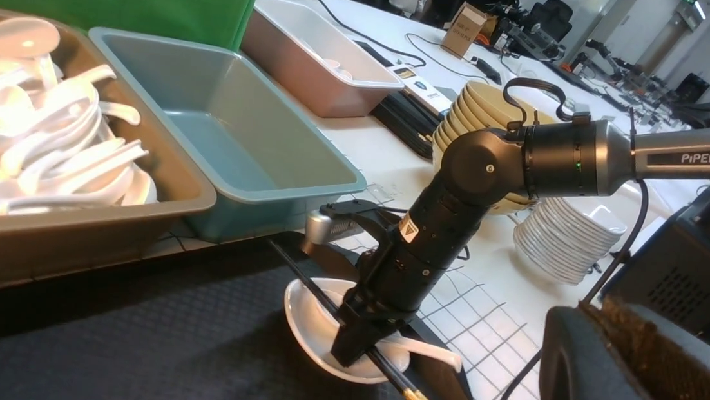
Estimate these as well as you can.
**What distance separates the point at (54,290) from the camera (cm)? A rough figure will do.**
50 cm

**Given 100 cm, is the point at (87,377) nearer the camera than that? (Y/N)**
Y

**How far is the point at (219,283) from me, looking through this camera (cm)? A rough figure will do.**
61 cm

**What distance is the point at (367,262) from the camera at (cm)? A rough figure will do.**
52 cm

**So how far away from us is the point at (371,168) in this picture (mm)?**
1024 mm

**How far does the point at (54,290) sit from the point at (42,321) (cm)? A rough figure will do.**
4 cm

